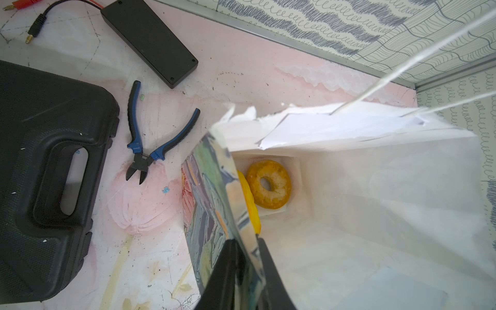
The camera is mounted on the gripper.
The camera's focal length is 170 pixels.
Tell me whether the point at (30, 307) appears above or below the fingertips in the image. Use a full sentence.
In the image, the point at (30, 307) is below the fingertips.
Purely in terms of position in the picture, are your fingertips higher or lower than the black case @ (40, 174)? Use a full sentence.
The fingertips are lower in the picture.
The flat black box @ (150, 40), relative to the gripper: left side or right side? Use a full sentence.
With the gripper as reference, the flat black box @ (150, 40) sits to the left.
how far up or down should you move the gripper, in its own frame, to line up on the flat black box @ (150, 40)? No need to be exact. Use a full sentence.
The gripper's vertical error to the flat black box @ (150, 40), expressed in its own frame, is 11 centimetres up.
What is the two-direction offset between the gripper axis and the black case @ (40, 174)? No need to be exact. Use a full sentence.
The alignment correction needed for the black case @ (40, 174) in the tool frame is 23 centimetres left and 2 centimetres down.
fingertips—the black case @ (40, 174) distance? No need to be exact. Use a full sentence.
The distance separating the black case @ (40, 174) from the fingertips is 25 centimetres.
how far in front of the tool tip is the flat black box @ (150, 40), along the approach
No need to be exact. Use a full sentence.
Counting only the direction the gripper points, the flat black box @ (150, 40) is ahead of the jaw tips by 27 centimetres.
